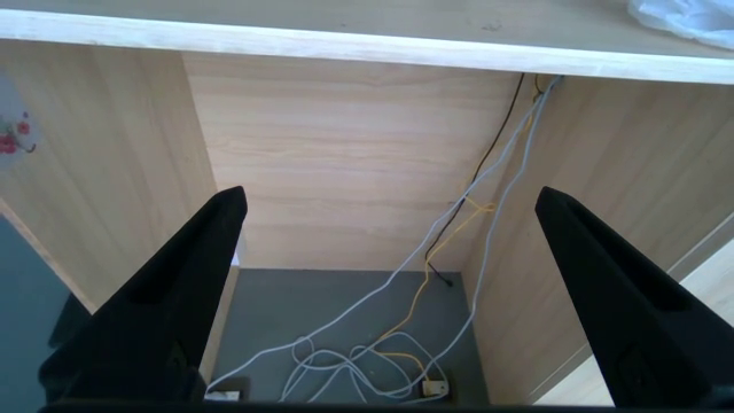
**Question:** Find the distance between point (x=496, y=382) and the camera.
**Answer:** around 1.010 meters

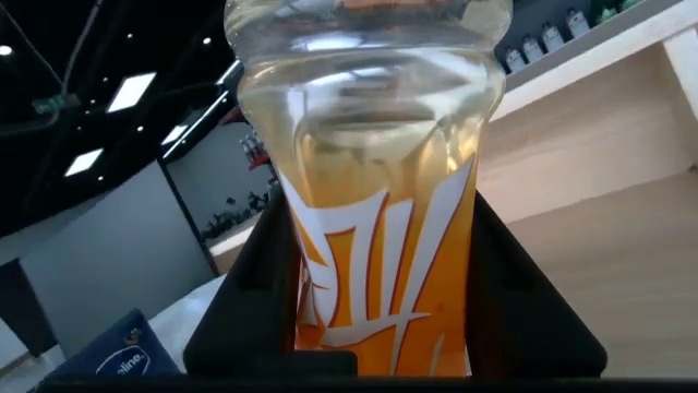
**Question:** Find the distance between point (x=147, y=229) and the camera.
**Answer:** around 0.681 meters

